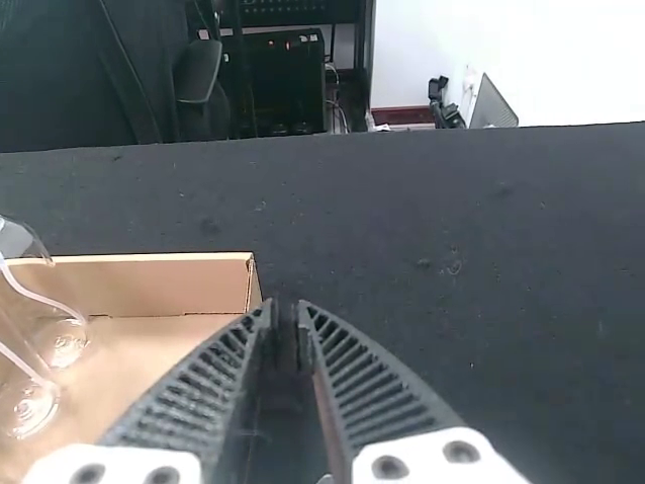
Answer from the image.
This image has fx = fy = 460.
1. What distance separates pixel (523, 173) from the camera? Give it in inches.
Approx. 13.9 inches
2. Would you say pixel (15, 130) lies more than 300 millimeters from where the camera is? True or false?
True
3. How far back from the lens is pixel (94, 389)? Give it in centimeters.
Approx. 25.4 centimeters
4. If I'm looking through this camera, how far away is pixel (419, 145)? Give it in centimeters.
Approx. 38.5 centimeters
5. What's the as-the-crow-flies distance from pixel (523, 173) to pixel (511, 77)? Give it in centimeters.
Approx. 81.8 centimeters
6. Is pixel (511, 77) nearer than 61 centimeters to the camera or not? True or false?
False
